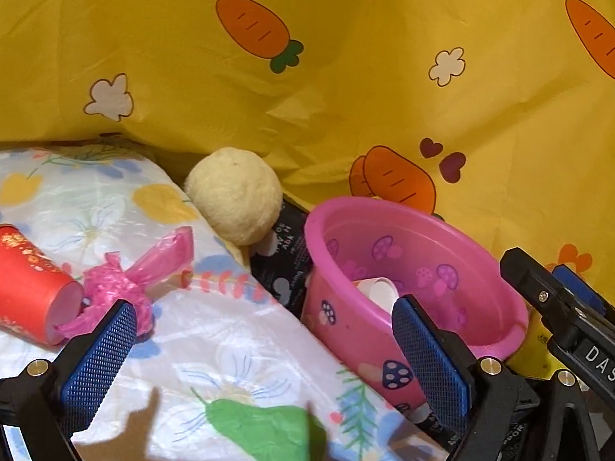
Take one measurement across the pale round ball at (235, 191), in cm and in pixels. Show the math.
True size: about 13.6 cm
Opposite edges: (208, 155), (267, 232)
Size in pixels = sqrt((267 - 208)^2 + (232 - 155)^2) = 97 px
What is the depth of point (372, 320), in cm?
18.5
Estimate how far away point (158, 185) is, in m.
0.369
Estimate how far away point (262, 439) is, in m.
0.168
